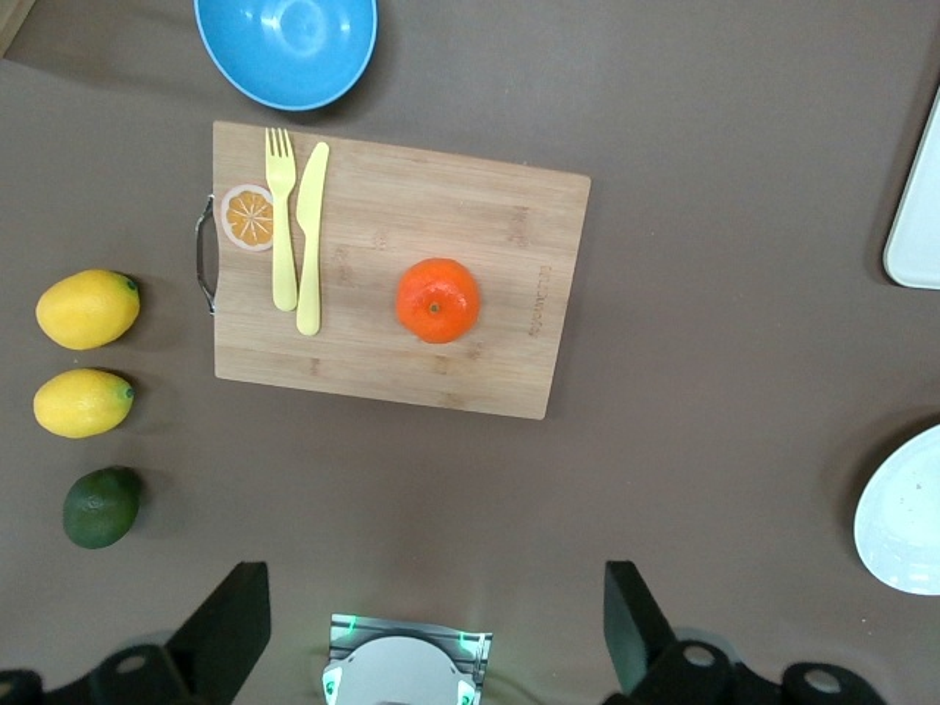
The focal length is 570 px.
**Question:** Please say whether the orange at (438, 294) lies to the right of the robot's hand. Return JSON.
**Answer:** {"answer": false}

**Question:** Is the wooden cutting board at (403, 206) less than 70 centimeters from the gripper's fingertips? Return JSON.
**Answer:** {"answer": true}

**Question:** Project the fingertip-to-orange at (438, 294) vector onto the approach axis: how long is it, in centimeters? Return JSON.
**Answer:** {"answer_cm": 32.0}

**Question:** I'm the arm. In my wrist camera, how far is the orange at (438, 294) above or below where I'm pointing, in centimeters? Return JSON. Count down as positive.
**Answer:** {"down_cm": -8.8}

